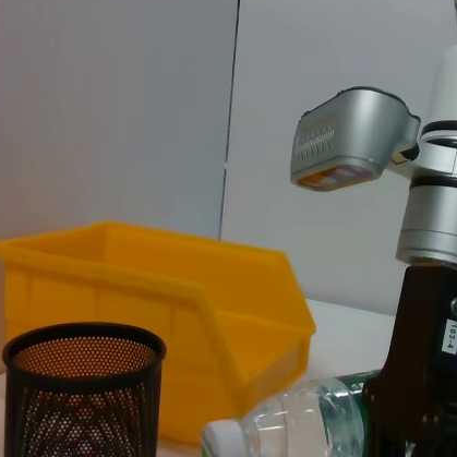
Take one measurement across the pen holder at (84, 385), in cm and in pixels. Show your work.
True size: about 7.4 cm
Opposite edges: (5, 389), (159, 389)
Apparent size = 159 - 5 = 154 px
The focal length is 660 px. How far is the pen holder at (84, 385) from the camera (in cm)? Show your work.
Depth = focal length * true size / apparent size = 660 * 7.4 / 154 = 31.7 cm
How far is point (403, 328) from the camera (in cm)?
40.5
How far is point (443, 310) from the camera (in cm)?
38.7
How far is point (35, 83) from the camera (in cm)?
55.0
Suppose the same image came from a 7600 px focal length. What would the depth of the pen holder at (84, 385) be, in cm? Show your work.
Depth = focal length * true size / apparent size = 7600 * 7.4 / 154 = 365.2 cm
